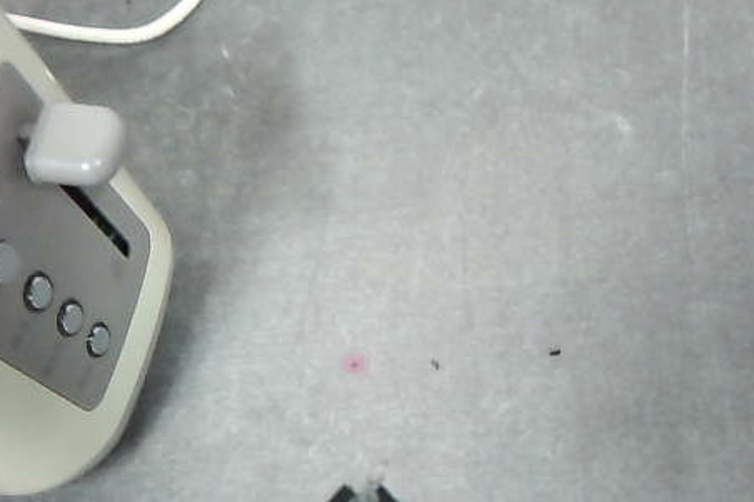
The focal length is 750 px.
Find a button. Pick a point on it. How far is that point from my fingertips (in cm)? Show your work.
Where the fingertips would meet: at (374, 499), depth ≈ 13.4 cm
Button: at (2, 264), depth ≈ 23.5 cm
Ahead = object depth − fingertip depth = 23.5 − 13.4 = 10.1 cm
Right of the fingertips ≈ -11.6 cm
Down from the fingertips ≈ -5.4 cm
Total distance = √(ahead² + right² + down²) = √(10.1² + (-11.6)² + (-5.4)²) = 16.3 cm
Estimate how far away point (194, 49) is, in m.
0.424
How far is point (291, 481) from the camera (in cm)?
32.6
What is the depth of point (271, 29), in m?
0.422
